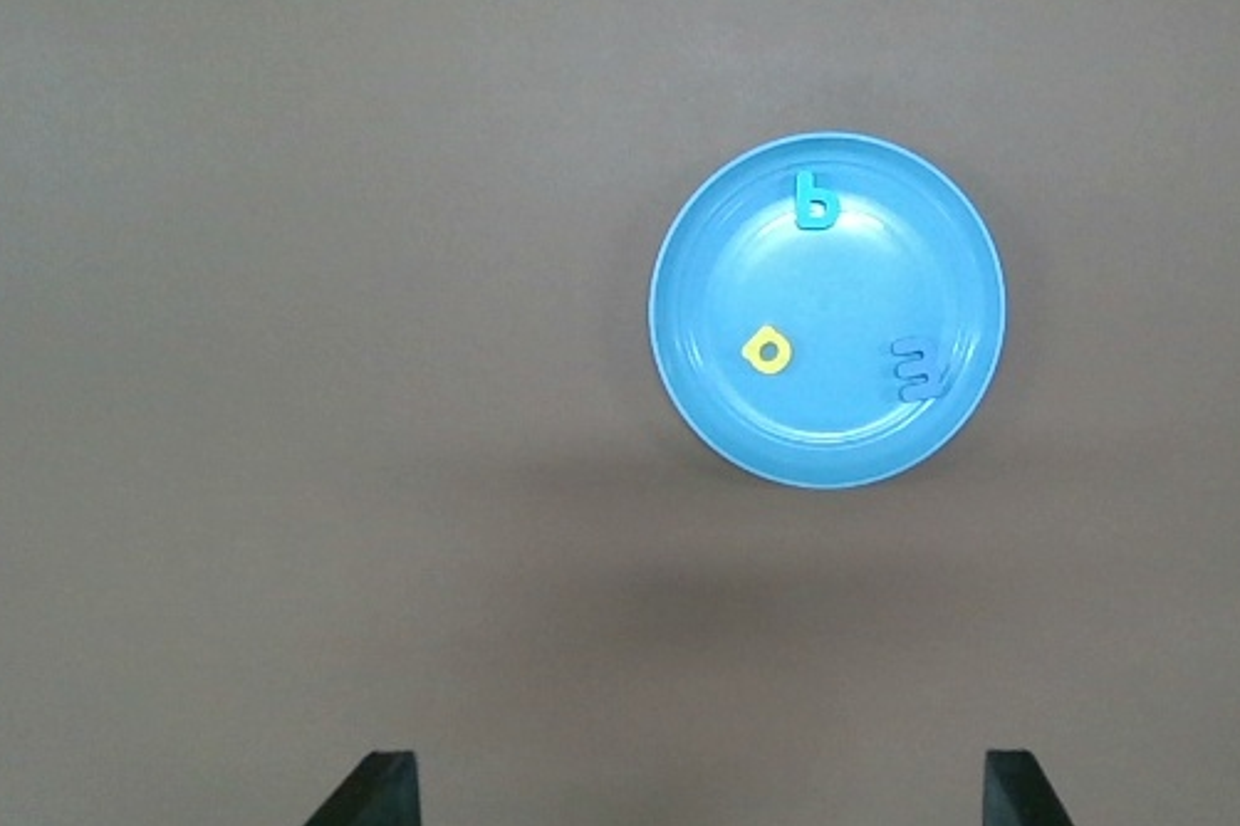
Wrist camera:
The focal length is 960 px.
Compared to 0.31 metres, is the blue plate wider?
no
